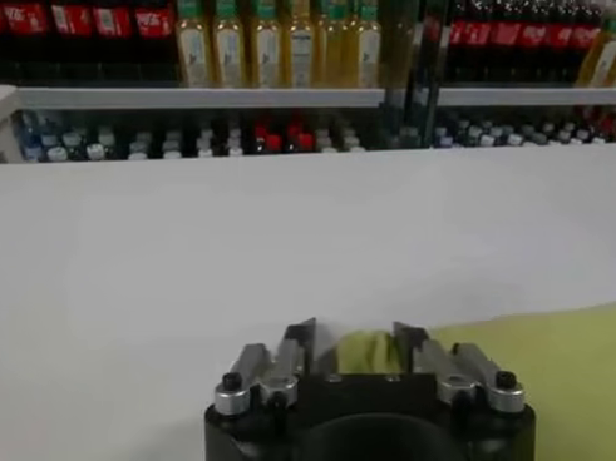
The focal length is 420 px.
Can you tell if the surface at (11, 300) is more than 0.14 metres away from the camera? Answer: Yes
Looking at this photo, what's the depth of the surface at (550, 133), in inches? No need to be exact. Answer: 46 inches
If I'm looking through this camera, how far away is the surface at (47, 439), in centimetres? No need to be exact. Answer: 18 centimetres
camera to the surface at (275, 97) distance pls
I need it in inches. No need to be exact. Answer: 35 inches
